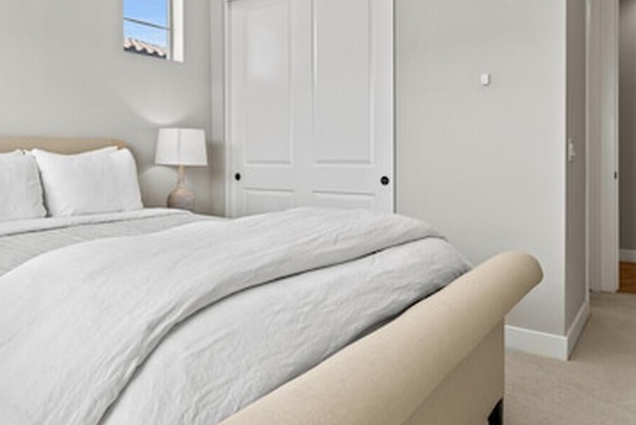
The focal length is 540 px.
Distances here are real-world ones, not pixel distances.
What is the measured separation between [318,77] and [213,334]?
2.93m

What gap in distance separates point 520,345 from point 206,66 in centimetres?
287

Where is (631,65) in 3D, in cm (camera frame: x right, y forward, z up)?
(289, 543, 141)

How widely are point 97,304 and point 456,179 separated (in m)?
2.56

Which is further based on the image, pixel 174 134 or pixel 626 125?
pixel 626 125

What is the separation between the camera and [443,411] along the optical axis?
5.30 feet

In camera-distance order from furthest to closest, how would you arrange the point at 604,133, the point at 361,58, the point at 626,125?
the point at 626,125 → the point at 604,133 → the point at 361,58

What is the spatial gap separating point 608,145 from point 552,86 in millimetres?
1708

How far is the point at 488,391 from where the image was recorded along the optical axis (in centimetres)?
203

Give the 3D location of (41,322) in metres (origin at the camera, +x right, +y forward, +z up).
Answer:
(-0.56, 1.04, -0.22)

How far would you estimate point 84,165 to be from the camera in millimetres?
2739

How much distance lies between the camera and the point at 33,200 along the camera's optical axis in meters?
2.44

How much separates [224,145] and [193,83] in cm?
55

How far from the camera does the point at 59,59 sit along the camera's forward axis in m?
3.01

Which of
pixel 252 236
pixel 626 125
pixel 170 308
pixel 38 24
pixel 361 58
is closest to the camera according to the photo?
pixel 170 308

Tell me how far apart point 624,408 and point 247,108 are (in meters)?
2.86

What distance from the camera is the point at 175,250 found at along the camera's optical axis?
1314 millimetres

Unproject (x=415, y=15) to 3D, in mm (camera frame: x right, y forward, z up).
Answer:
(577, 3297, 1211)

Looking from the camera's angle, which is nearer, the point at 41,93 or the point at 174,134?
the point at 41,93

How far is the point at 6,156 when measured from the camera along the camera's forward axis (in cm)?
245

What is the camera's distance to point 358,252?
1.67 metres

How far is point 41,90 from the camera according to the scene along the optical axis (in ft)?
9.60

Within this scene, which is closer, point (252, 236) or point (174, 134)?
point (252, 236)
